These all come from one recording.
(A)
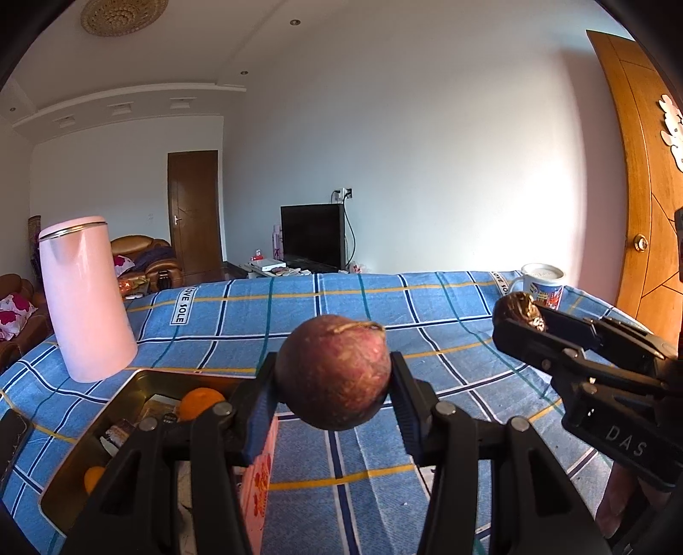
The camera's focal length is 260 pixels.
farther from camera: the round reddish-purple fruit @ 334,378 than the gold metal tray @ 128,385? no
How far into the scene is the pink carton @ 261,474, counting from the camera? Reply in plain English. Around 13.9 cm.
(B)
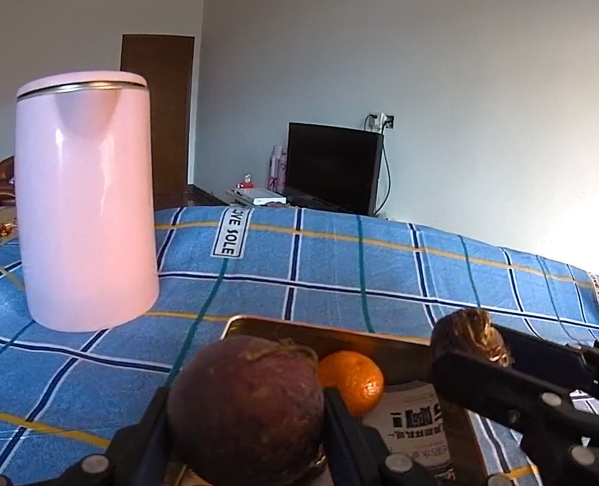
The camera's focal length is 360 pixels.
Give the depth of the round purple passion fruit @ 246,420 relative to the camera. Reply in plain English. Depth: 7.7 cm.
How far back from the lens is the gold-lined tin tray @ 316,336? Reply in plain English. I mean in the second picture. Its depth is about 23.1 cm.
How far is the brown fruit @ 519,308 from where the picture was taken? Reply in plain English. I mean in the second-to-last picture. I'd say 12.0 cm.
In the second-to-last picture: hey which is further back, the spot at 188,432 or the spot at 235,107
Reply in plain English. That would be the spot at 235,107.
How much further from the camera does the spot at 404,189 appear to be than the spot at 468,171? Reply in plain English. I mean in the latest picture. Something like 30.7 cm.
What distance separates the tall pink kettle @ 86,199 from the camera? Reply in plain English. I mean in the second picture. Close to 23.5 cm.
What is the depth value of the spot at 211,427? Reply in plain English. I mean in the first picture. The spot at 211,427 sits about 6.5 cm away.
